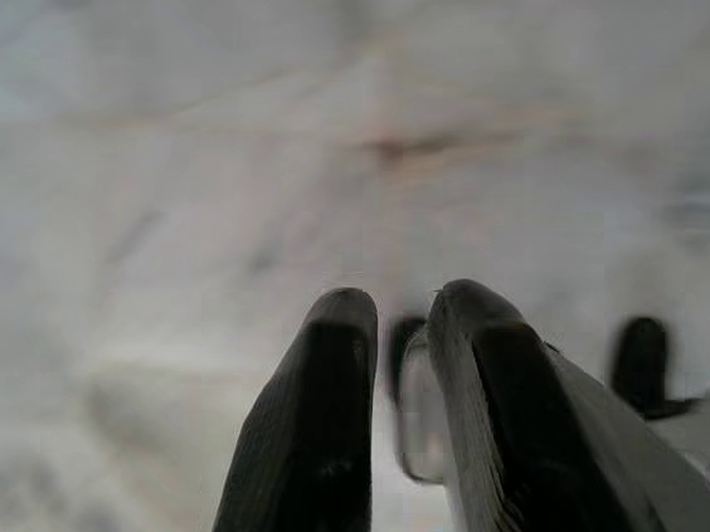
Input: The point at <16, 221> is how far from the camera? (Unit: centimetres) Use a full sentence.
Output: The estimated depth of the point at <16, 221> from the camera is 85.0 centimetres.
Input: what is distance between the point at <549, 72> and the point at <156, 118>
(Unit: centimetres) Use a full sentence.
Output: The straight-line distance between the point at <549, 72> and the point at <156, 118> is 62.6 centimetres.
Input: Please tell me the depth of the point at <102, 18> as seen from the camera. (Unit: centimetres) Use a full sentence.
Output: From the viewpoint of this photo, the point at <102, 18> is 84.2 centimetres away.
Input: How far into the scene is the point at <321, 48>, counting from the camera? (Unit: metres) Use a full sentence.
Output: The camera is separated from the point at <321, 48> by 0.799 metres.
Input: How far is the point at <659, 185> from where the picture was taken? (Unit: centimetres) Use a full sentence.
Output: The camera is separated from the point at <659, 185> by 78.3 centimetres.
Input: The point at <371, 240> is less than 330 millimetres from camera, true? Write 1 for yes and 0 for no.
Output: 0
